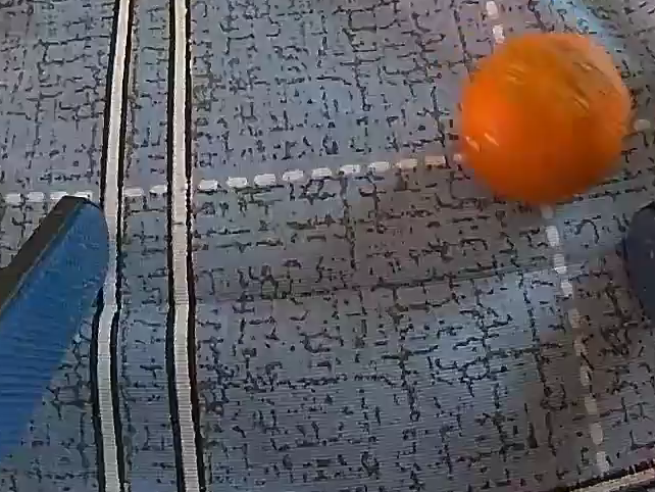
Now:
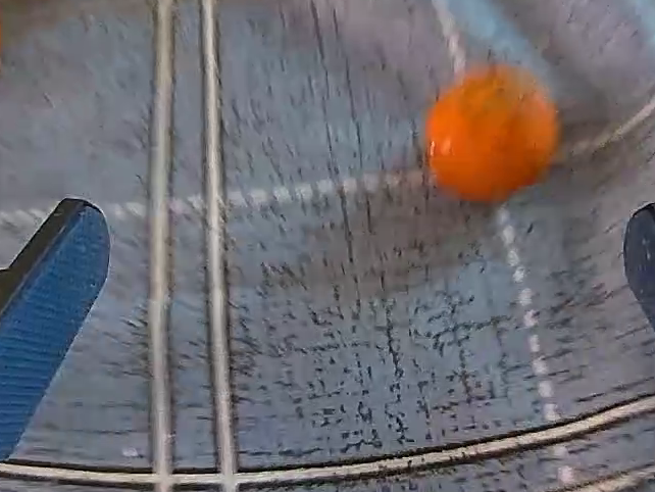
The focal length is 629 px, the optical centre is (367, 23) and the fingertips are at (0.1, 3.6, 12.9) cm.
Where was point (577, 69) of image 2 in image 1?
[635, 27]
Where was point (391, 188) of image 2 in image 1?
[405, 172]
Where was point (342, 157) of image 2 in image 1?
[342, 130]
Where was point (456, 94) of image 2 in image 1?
[498, 53]
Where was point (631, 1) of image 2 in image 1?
out of view
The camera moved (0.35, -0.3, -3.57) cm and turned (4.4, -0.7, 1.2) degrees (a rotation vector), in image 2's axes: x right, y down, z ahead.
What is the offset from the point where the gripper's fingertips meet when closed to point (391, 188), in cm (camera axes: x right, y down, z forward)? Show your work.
Same point in image 1: (405, 172)
Lens distortion: small
With the camera's turn undone = (405, 172) rotated by (-4.4, 0.7, -1.2) degrees = (417, 223)
Shift in y = 223 - 188 = 35 px
Pixels from centre = 223 - 23 = 200 px
Depth = (focal length * move down - pixels from centre * move ahead) / shift = (629 * (-0.3) - 200 * (-3.57)) / 35 = (-188.7 - (-714)) / 35 = 525.3 / 35 = 15.0 cm
Right of the camera = (x - centre x) * depth / focal length = (391 - 367) * 15.0 / 629 = 0.6 cm
Down from the camera = (y - centre y) * depth / focal length = (188 - 23) * 15.0 / 629 = 3.9 cm
From the fingertips = (right, down, depth) - fingertips = (0.6, 3.9, 15.0) - (0.1, 3.6, 12.9) = (0.5, 0.3, 2.1) cm
Would closing now pinch that exact spot? no
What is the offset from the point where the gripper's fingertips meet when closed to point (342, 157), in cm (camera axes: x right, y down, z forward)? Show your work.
Same point in image 1: (342, 130)
Lens distortion: small
With the camera's turn undone = (342, 130) rotated by (-4.4, 0.7, -1.2) degrees = (352, 181)
Shift in y = 181 - 157 = 24 px
Pixels from centre = 181 - 23 = 158 px
Depth = (focal length * move down - pixels from centre * move ahead) / shift = (629 * (-0.3) - 158 * (-3.57)) / 24 = (-188.7 - (-564.06)) / 24 = 375.36 / 24 = 15.6 cm
Right of the camera = (x - centre x) * depth / focal length = (342 - 367) * 15.6 / 629 = -0.6 cm
Down from the camera = (y - centre y) * depth / focal length = (157 - 23) * 15.6 / 629 = 3.3 cm
From the fingertips = (right, down, depth) - fingertips = (-0.6, 3.3, 15.6) - (0.1, 3.6, 12.9) = (-0.7, -0.3, 2.7) cm
Would closing now pinch that exact spot? no
